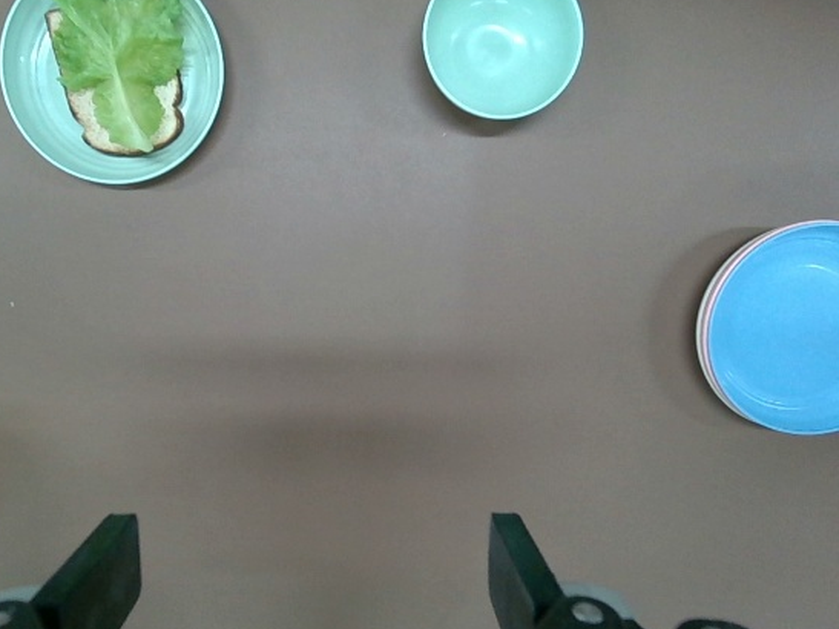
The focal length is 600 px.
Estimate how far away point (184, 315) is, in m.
0.574
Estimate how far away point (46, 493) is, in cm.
59.6
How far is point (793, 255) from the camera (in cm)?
55.3
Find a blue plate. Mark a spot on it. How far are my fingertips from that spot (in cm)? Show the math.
Where the fingertips would meet: at (315, 527), depth ≈ 16.4 cm
Blue plate: at (772, 341), depth ≈ 56.3 cm
Ahead = object depth − fingertip depth = 56.3 − 16.4 = 39.9 cm
Right of the fingertips ≈ 41.1 cm
Down from the fingertips ≈ -2.5 cm
Straight-line distance = √(ahead² + right² + down²) = √(39.9² + 41.1² + (-2.5)²) = 57.3 cm
